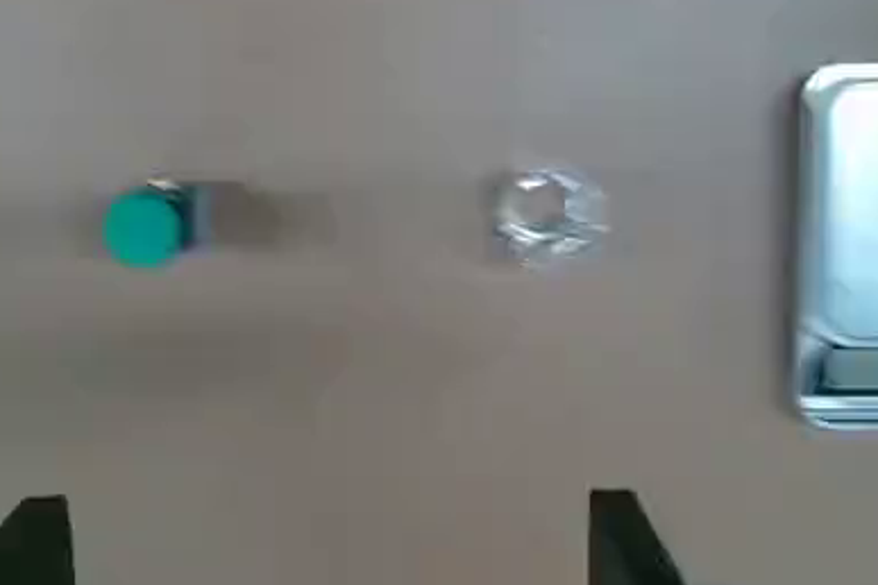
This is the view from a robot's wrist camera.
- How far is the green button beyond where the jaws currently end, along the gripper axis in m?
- 0.286 metres
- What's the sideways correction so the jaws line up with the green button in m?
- left 0.114 metres
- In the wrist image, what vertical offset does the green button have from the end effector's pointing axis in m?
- up 0.006 metres
